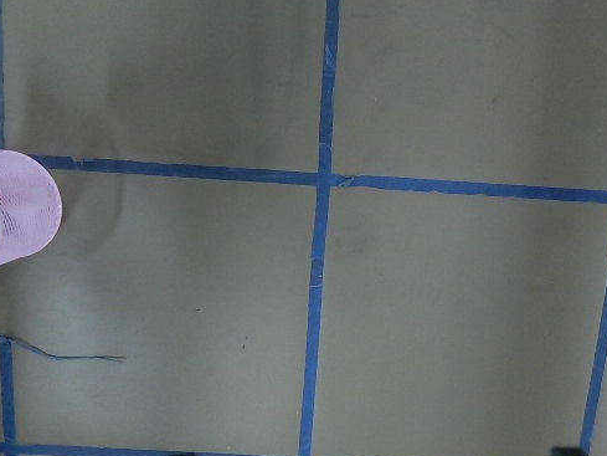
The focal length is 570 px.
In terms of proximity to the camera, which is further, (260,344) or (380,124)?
(260,344)

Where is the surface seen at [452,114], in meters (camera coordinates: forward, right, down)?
(0.436, 0.114, -0.086)

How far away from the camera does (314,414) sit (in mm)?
476

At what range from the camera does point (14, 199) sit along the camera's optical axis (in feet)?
1.307

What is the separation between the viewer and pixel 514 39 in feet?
1.398

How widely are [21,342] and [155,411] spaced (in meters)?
0.121

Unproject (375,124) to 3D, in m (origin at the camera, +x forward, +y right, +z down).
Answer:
(0.439, 0.055, -0.078)

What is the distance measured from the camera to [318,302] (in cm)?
46.1

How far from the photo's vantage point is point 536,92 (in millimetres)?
431

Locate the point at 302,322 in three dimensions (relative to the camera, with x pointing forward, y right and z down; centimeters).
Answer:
(46.4, -0.1, 7.7)

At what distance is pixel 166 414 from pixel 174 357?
51 millimetres

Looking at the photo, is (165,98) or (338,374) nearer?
(165,98)

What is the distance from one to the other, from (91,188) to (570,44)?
1.245 ft

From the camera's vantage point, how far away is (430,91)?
434mm

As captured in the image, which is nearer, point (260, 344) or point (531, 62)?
point (531, 62)

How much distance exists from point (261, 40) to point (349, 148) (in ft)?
0.336

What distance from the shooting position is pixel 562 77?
429mm

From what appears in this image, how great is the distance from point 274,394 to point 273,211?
15.3cm

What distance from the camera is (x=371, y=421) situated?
47.6cm

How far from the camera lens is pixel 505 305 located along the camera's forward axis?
0.458m

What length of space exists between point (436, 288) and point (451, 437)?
0.132 metres
